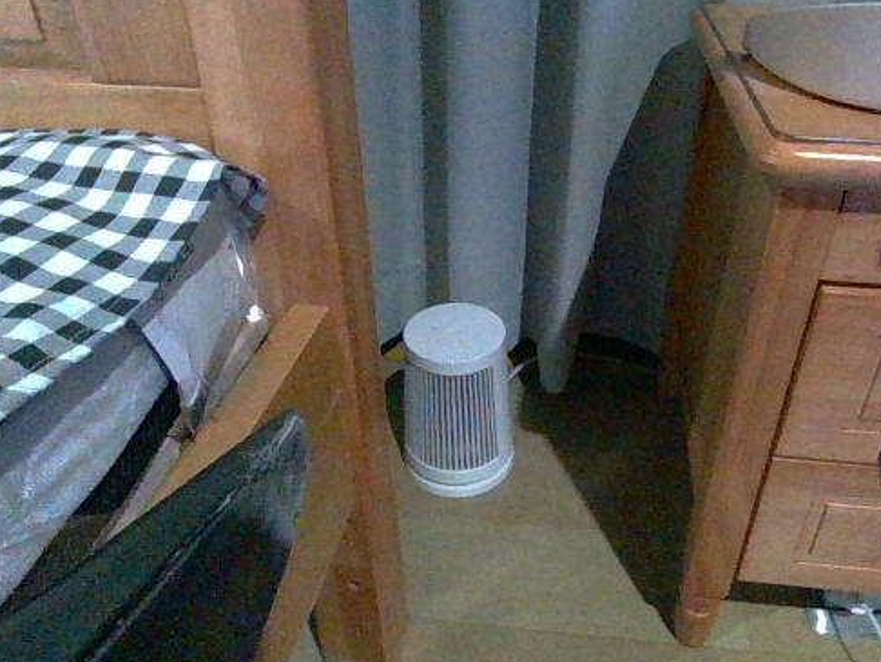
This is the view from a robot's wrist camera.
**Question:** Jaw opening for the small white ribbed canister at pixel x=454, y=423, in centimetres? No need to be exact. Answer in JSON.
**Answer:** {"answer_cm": 12}

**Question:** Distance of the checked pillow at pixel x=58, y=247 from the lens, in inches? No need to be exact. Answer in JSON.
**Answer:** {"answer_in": 11}

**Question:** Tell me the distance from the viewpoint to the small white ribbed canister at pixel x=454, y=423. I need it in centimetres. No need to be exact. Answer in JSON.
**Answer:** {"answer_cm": 82}

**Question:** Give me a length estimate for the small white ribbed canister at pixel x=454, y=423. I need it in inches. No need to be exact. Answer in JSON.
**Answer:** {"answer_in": 9}

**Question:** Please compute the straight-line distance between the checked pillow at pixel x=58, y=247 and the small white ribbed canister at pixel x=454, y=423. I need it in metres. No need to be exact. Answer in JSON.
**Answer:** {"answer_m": 0.56}

